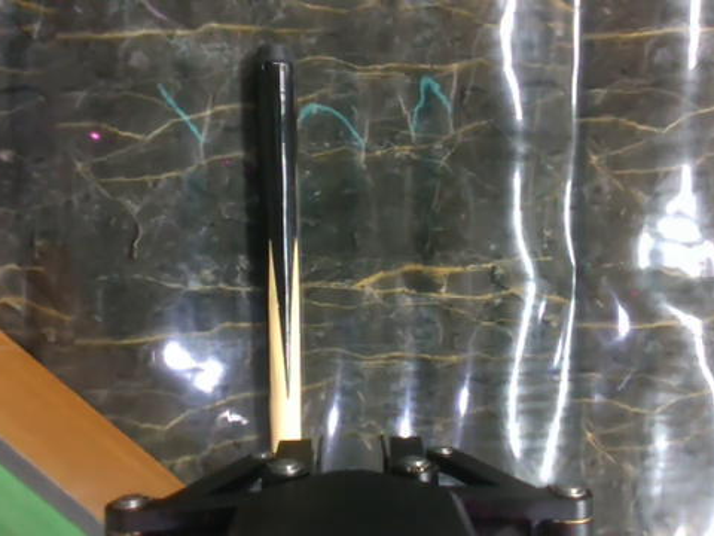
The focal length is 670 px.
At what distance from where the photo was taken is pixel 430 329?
34.8cm

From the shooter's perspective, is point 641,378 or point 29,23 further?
point 641,378

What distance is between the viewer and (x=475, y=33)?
0.327 metres

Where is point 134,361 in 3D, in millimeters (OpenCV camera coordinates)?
(-113, 47, 343)

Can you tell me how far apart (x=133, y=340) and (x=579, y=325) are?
229 mm

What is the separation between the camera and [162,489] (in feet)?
1.106

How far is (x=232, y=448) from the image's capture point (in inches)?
13.92

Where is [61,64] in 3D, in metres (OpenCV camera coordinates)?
(-0.140, -0.097, 0.321)

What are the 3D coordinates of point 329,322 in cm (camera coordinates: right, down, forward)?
(-1.4, 2.8, 34.6)

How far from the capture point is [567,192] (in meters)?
0.340

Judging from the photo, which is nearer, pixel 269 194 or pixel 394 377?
pixel 269 194

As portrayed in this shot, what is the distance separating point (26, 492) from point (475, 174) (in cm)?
24.6

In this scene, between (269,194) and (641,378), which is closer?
(269,194)

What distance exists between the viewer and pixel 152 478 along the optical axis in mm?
337

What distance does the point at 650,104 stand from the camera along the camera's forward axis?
33.6 centimetres

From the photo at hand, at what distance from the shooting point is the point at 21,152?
12.88 inches

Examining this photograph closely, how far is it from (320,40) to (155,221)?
0.120 m

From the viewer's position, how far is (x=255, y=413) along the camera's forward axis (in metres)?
0.351

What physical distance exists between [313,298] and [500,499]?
0.229m

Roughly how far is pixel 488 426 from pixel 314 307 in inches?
4.42

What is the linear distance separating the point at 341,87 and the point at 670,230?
0.600 ft
